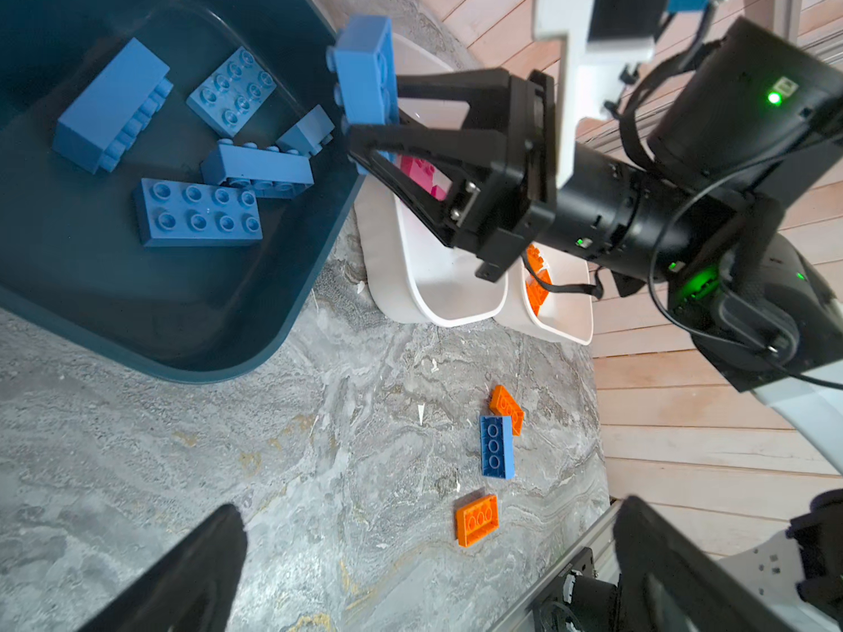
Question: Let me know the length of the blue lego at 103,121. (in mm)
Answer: 69 mm

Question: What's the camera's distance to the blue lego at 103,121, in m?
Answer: 0.189 m

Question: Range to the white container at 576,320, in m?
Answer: 0.620 m

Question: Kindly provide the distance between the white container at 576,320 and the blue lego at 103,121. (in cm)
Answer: 60.2 cm

